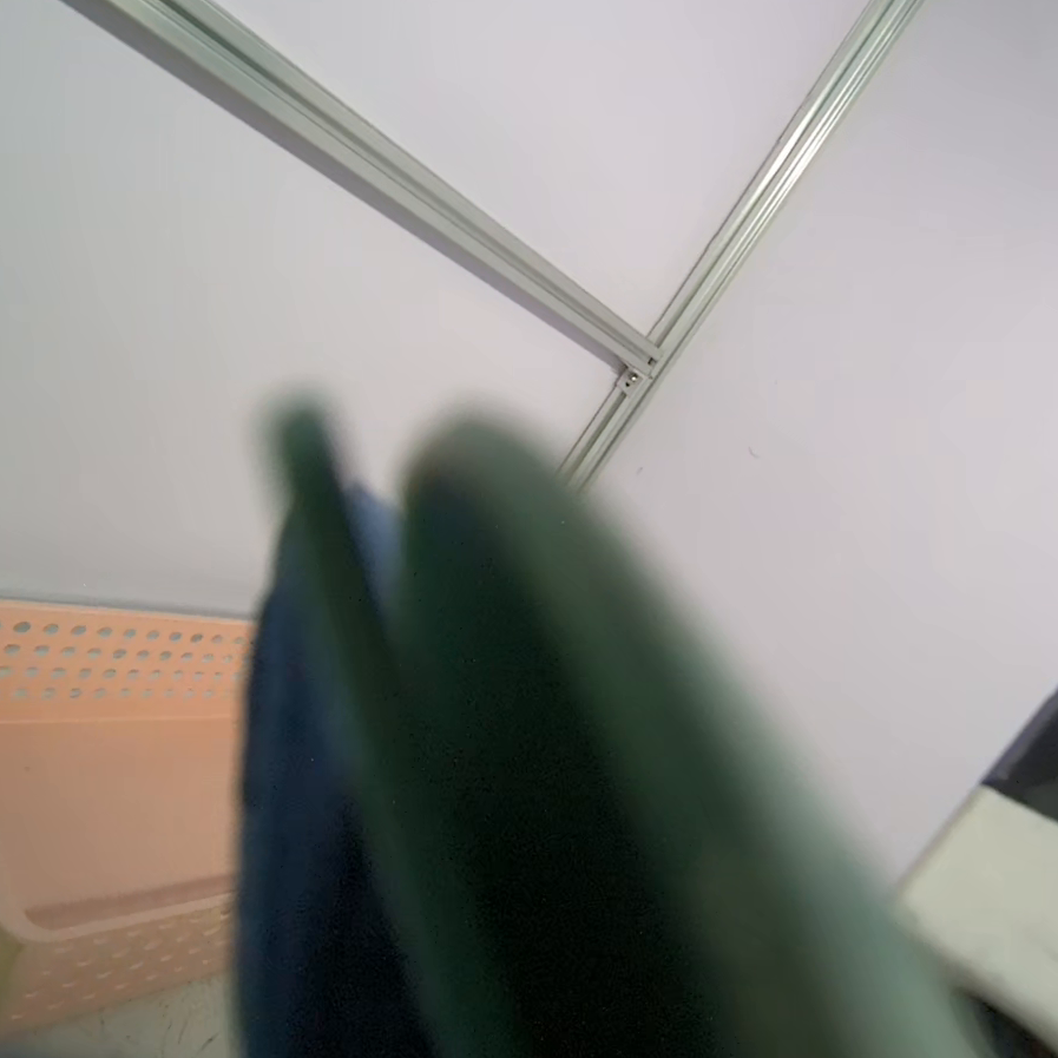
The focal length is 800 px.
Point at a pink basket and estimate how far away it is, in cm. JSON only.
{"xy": [63, 717], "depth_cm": 51.4}
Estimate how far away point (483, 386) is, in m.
0.779
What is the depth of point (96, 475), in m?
0.575
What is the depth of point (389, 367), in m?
0.687
